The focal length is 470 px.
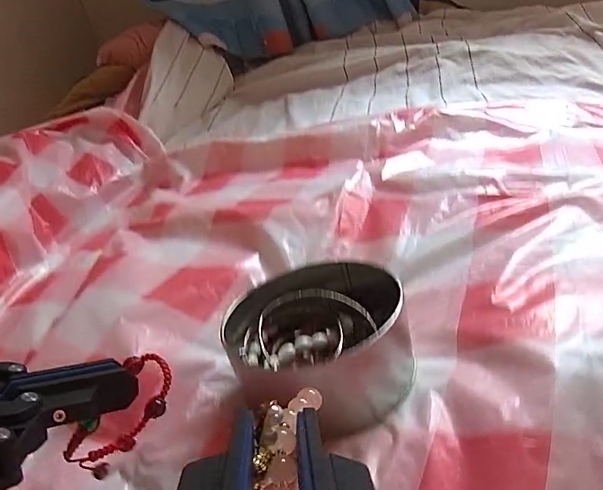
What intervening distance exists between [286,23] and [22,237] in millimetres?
689

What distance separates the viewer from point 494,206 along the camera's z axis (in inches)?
12.96

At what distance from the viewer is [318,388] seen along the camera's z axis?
0.668ft

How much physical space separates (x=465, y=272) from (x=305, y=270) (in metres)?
0.101

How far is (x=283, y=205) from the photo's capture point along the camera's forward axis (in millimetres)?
398

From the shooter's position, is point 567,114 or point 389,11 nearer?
point 567,114

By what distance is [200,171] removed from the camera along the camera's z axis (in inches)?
22.98

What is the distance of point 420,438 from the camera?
19.4 centimetres

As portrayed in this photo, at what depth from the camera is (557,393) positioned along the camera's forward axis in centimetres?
18.1

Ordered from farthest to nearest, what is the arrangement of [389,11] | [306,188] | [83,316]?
[389,11] > [306,188] > [83,316]

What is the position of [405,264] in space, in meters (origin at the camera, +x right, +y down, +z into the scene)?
(0.070, 0.012, 0.312)

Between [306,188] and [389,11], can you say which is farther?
[389,11]

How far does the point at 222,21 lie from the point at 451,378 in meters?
0.895

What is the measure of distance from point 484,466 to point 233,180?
426mm

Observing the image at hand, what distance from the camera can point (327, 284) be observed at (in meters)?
0.280

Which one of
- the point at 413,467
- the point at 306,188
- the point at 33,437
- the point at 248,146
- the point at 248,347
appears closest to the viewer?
the point at 33,437

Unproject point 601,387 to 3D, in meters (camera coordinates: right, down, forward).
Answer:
(0.138, 0.059, 0.173)

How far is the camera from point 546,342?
0.678ft

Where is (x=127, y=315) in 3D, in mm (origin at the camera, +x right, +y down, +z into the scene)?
(-120, 47, 304)

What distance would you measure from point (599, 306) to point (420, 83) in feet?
1.745

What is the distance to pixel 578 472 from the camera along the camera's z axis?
0.150m

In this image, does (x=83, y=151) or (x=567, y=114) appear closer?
(x=567, y=114)

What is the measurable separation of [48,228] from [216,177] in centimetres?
22.1
